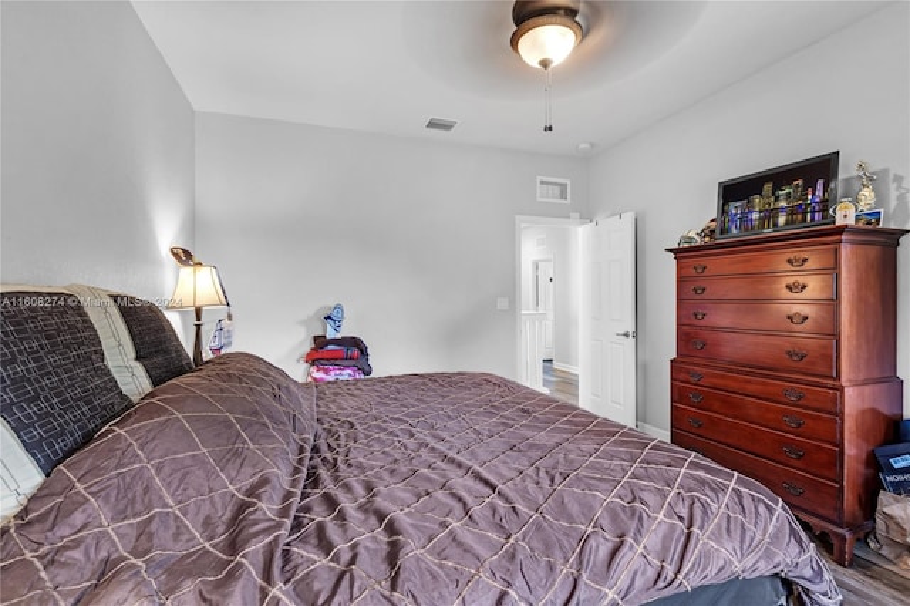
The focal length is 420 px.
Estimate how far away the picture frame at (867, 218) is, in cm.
216.6
